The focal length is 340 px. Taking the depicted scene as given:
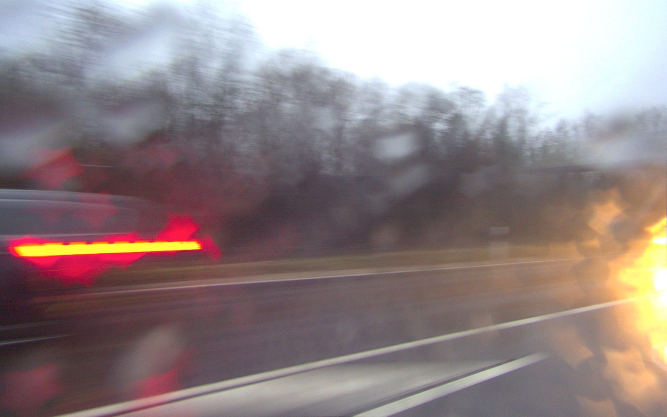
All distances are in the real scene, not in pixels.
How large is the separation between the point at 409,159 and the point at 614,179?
29.3m

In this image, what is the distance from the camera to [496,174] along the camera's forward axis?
1978 cm

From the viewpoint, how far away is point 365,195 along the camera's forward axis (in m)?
20.6

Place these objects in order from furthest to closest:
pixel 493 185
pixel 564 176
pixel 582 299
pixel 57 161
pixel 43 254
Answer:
pixel 564 176
pixel 493 185
pixel 57 161
pixel 582 299
pixel 43 254

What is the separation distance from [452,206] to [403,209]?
4077mm

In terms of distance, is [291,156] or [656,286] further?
[291,156]

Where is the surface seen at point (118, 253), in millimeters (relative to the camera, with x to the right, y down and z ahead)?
(-2291, 431, 3602)

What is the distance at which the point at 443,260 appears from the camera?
11004mm

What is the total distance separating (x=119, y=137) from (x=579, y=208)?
82.1ft

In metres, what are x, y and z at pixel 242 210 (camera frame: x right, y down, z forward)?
(-3.53, -0.03, 12.89)

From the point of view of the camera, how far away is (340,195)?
63.6ft

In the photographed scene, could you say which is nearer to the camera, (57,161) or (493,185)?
(57,161)

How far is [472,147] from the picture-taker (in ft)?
76.6

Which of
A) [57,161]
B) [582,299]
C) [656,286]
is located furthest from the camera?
[57,161]

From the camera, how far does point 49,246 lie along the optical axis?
132 inches

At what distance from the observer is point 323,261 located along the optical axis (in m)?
9.70

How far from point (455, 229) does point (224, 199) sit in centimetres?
1196

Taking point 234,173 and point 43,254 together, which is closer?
point 43,254

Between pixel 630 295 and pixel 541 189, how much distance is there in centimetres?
1656

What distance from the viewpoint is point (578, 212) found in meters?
21.6

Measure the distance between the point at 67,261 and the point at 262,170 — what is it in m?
11.3

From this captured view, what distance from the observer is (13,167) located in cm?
1027

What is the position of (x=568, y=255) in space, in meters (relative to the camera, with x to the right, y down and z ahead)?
(8.18, 1.52, 12.02)
